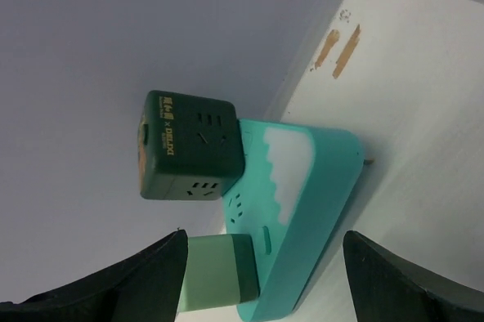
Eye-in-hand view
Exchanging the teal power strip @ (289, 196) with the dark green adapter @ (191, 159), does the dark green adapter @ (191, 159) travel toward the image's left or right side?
right

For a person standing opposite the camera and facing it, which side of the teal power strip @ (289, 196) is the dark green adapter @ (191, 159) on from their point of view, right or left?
right

